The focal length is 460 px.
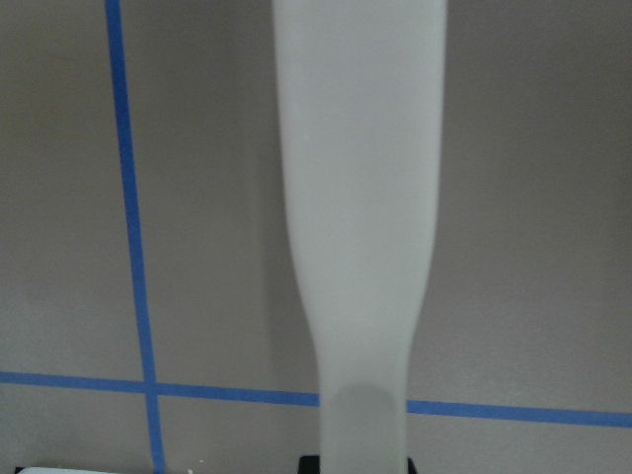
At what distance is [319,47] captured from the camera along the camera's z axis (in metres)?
0.115

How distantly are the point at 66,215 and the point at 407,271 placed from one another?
284mm

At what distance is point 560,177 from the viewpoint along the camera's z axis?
0.268 meters

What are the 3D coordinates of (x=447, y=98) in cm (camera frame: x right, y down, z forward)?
(7.6, -8.0, 26.6)

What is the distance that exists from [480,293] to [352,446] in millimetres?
191

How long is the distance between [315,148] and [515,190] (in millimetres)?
195

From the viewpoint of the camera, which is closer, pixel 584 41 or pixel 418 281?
pixel 418 281

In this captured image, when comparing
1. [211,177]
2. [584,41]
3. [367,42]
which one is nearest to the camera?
[367,42]

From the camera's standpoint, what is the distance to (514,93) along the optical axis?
0.260 metres

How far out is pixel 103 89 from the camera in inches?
11.66

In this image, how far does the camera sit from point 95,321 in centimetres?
34.0

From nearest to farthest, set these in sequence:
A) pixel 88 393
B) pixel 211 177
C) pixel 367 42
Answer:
pixel 367 42
pixel 211 177
pixel 88 393

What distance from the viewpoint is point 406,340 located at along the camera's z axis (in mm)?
127

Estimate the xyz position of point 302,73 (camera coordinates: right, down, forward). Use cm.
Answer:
(-0.4, -4.2, 11.8)

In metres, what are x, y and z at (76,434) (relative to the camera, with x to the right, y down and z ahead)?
(-0.194, 0.160, 0.367)

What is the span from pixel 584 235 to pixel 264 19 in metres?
0.230

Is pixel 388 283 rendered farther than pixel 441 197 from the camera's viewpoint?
No

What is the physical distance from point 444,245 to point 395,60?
7.42 inches

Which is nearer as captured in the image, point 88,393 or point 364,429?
point 364,429

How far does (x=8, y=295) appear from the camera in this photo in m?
0.346

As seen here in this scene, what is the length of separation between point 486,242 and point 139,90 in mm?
239

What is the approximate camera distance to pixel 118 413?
1.166 feet

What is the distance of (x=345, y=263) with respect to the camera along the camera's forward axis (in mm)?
121
